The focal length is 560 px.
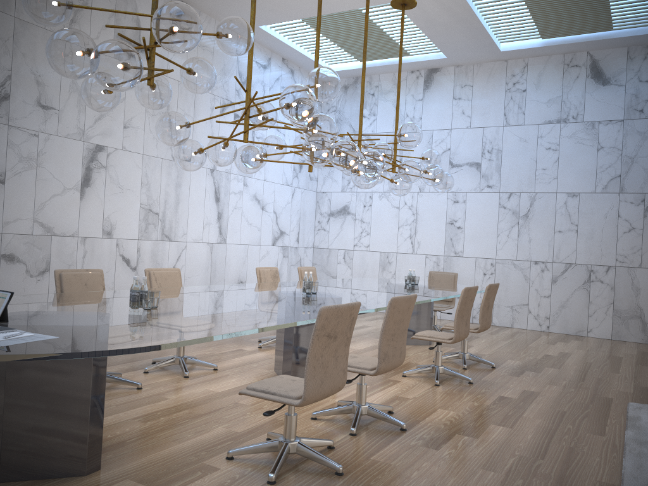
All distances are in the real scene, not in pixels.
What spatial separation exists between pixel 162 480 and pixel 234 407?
4.67 feet

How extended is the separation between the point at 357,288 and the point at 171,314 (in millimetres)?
3465

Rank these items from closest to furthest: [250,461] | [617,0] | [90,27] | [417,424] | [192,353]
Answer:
[250,461] < [417,424] < [192,353] < [90,27] < [617,0]

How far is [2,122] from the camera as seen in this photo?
21.0ft

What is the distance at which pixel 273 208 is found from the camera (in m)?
11.1

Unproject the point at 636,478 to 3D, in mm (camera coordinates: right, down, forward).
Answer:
(1915, 1439, 3435)

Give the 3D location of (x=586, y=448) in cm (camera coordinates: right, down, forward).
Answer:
(186, 145, 398)

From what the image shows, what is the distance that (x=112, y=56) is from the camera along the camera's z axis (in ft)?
9.89

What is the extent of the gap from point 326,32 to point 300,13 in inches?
43.1

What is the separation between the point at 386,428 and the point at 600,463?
1.44 metres

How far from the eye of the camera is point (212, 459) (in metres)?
3.39

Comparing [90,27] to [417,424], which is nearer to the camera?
[417,424]

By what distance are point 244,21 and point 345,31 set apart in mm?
6212

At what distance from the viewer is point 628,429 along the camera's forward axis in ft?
14.6

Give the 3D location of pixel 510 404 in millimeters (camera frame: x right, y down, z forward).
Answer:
(1674, 1447, 5022)

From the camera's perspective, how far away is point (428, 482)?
3.23m

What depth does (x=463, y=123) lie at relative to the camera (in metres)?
10.9

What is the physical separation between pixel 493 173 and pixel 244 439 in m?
8.24

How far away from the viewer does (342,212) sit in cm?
1220

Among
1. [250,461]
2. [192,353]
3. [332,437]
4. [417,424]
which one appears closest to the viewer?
[250,461]

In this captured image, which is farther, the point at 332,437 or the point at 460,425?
the point at 460,425

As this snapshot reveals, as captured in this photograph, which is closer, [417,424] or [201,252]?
[417,424]

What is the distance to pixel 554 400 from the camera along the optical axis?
17.3 feet
